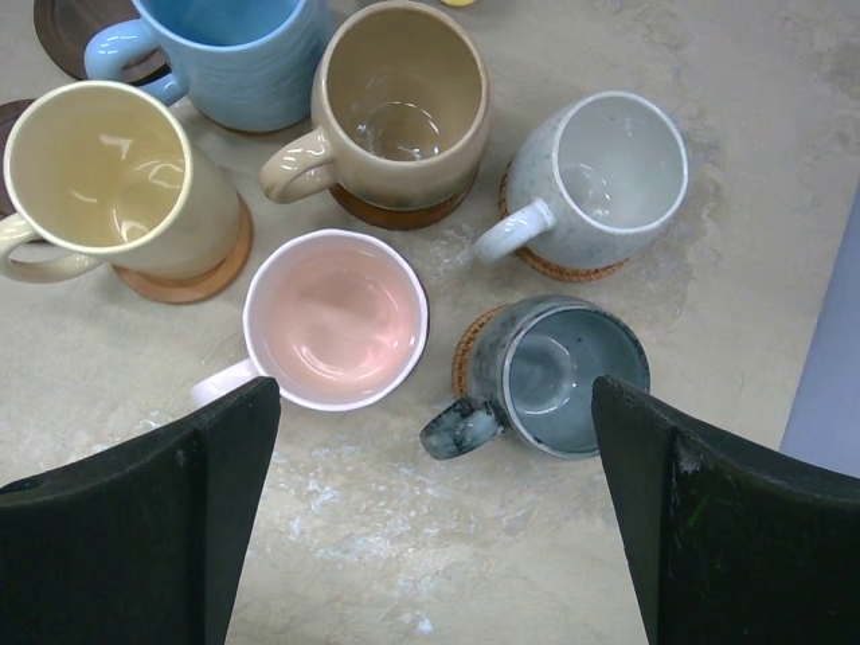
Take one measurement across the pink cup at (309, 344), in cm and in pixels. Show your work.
Actual size ~ 8.4 cm
Endpoints: (308, 407), (313, 232)
Size in pixels = sqrt((313 - 308)**2 + (407 - 232)**2) = 175 px
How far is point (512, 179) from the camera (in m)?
0.32
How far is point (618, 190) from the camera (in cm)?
34.4
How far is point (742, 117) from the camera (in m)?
0.39
